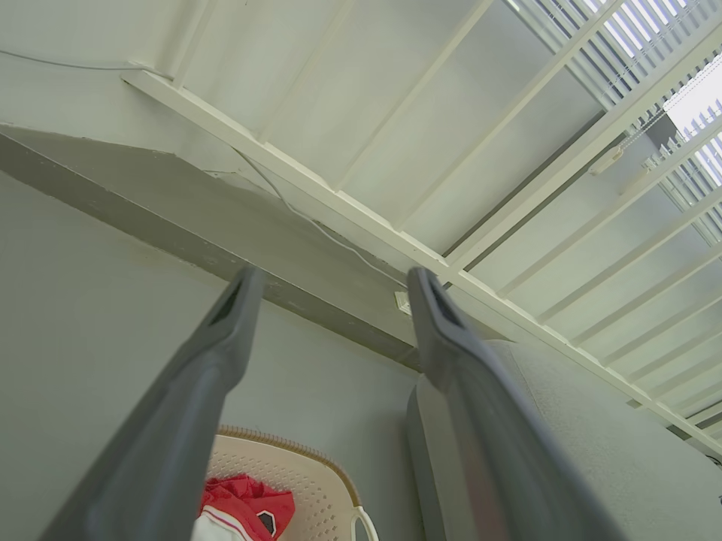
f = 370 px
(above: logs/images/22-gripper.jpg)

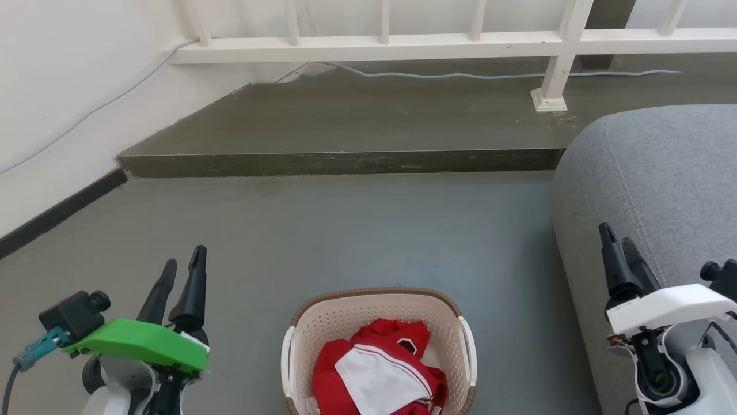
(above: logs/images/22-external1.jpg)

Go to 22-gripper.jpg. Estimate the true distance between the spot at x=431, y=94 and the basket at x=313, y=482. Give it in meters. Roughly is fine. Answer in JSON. {"result_m": 0.89}
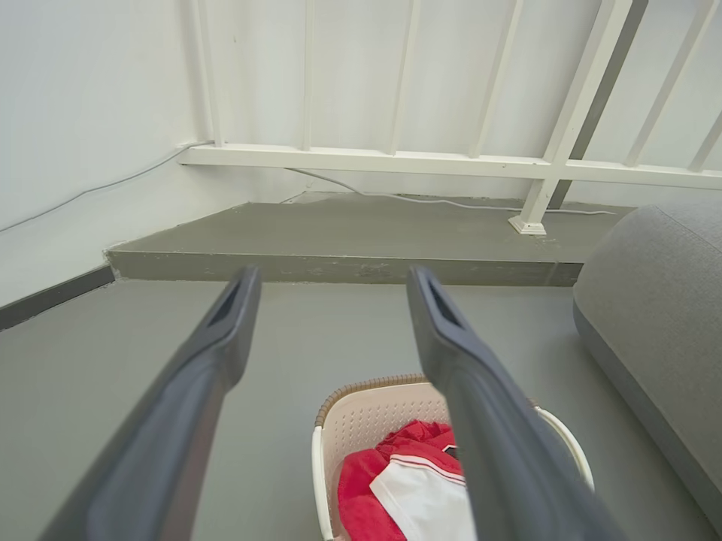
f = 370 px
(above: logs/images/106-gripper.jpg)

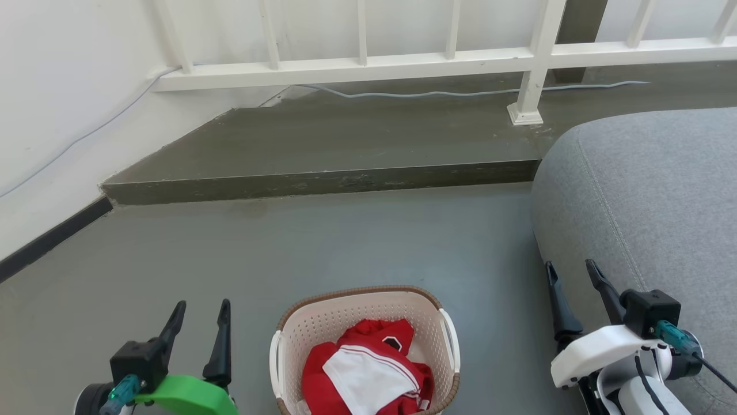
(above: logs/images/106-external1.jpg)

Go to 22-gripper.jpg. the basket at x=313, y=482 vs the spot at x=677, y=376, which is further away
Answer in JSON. {"result": "spot at x=677, y=376"}
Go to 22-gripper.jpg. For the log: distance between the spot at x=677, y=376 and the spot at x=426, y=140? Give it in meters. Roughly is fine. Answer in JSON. {"result_m": 1.26}
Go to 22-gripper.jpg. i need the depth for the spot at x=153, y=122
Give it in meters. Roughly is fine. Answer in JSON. {"result_m": 0.74}
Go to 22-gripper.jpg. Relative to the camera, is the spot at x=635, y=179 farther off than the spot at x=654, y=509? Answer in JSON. {"result": true}
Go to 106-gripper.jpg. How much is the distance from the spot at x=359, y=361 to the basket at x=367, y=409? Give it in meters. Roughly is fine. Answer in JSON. {"result_m": 0.19}
